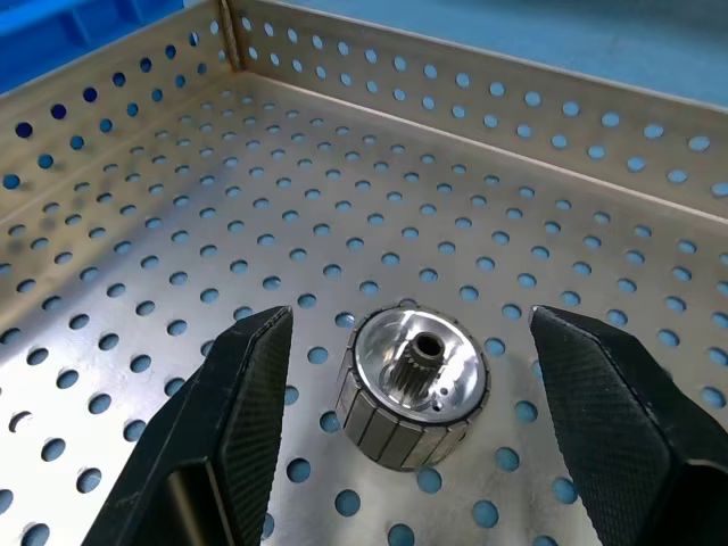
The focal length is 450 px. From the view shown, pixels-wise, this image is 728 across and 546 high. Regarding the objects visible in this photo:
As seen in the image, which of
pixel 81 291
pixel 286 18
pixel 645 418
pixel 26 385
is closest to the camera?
pixel 645 418

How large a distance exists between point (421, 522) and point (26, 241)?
18.2 centimetres

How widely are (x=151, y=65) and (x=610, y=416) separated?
0.756 feet

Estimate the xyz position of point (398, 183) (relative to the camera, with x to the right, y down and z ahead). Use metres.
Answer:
(0.019, -0.041, 0.201)

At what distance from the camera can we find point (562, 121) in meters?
0.191

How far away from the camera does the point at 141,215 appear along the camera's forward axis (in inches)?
7.56

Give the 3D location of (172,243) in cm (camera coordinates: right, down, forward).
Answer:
(-7.5, -1.2, 18.1)

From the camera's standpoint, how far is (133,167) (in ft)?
0.682

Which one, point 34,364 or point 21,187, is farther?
point 21,187

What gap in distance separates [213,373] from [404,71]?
0.188m

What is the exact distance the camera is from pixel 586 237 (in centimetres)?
17.7

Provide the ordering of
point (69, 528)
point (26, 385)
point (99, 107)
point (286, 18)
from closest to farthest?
point (69, 528) < point (26, 385) < point (99, 107) < point (286, 18)

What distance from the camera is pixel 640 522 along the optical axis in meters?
0.062

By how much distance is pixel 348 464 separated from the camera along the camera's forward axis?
123mm

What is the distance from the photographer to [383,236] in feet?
0.592

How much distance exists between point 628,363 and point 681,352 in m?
0.095

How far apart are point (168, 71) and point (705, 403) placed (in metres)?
0.256

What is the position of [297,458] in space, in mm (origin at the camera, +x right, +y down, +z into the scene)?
(-17, 52, 125)

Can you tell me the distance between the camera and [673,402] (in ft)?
0.211

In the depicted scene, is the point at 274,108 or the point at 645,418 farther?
the point at 274,108

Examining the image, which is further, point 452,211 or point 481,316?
point 452,211

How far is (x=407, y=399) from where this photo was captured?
0.366 ft

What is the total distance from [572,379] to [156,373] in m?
0.122
